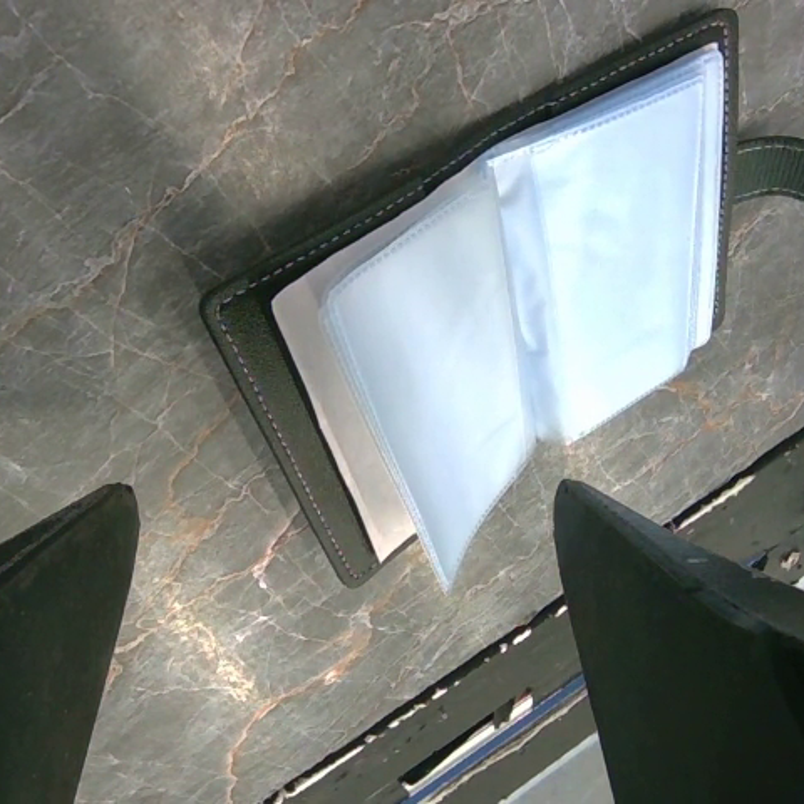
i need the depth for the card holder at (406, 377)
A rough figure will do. 17 cm
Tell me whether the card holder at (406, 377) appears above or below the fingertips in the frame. Above
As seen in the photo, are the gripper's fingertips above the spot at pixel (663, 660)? Yes
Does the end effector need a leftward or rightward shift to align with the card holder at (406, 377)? Right
